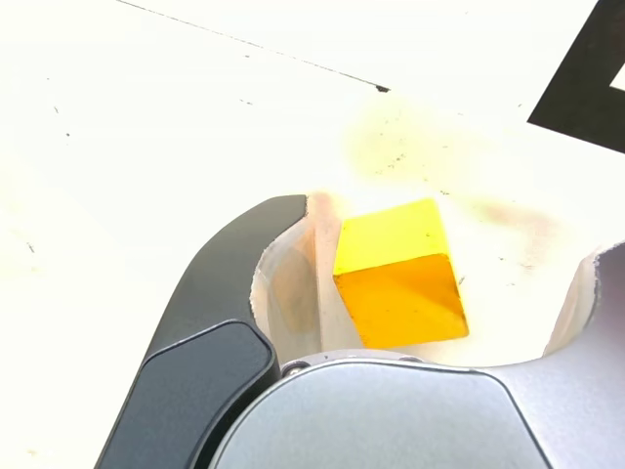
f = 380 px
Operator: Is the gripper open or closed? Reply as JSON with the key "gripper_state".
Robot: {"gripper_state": "open"}
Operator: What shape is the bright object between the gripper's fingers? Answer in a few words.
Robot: A cube
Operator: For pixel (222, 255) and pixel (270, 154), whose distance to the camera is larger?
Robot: Pixel (270, 154)
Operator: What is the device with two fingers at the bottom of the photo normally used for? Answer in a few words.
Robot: Grasping and holding objects
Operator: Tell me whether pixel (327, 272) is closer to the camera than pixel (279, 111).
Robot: No
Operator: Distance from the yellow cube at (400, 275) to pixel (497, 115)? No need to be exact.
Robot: About 7 cm
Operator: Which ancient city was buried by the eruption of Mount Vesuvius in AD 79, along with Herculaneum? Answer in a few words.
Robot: Pompeii
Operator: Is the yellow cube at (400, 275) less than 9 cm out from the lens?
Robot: No
